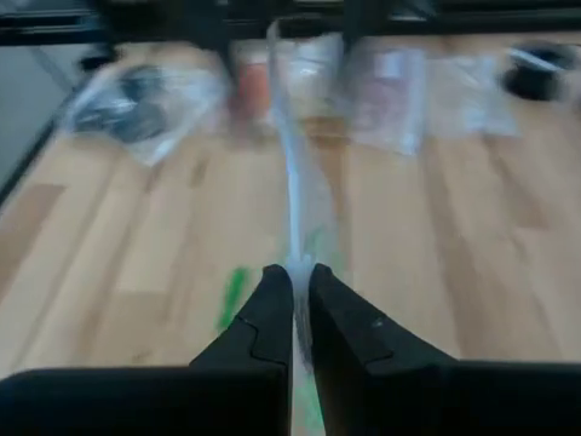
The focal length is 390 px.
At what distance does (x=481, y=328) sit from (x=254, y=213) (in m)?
0.192

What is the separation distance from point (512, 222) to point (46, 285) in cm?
38.0

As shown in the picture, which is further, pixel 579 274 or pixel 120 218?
pixel 120 218

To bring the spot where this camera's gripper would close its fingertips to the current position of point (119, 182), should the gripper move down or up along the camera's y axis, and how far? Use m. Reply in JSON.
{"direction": "up", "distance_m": 0.053}

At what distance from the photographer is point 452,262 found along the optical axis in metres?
0.308

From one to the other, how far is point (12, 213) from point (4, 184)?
0.051 meters

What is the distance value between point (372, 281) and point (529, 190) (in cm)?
17.5

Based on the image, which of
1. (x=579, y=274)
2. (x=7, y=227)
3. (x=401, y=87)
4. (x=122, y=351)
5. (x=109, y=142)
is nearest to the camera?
(x=122, y=351)

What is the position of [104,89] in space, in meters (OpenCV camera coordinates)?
(-0.220, -0.153, 0.449)

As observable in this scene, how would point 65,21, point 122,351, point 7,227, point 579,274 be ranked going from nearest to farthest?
point 122,351 → point 579,274 → point 7,227 → point 65,21

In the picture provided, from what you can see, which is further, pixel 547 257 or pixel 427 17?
pixel 427 17

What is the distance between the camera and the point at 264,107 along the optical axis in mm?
438

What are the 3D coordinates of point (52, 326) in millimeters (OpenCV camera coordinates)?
(-174, 79, 273)

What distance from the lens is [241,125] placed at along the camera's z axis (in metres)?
0.426

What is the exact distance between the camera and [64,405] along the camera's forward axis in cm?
3.4

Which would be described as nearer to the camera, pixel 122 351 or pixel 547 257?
pixel 122 351

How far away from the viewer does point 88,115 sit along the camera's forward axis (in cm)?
41.1

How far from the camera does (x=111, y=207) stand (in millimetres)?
350

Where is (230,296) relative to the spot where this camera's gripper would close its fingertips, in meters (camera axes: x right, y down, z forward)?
(-0.048, 0.039, 0.181)

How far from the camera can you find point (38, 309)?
282 mm

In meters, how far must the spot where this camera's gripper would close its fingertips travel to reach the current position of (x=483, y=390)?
0.074

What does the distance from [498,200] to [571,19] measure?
372 millimetres

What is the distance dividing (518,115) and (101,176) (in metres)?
0.437

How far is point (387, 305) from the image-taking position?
0.933 ft

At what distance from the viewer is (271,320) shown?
0.073 m

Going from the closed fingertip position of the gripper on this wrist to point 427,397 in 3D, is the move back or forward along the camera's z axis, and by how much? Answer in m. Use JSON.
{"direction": "back", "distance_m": 0.066}

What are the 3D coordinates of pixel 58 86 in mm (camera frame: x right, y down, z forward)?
(-312, -177, 503)
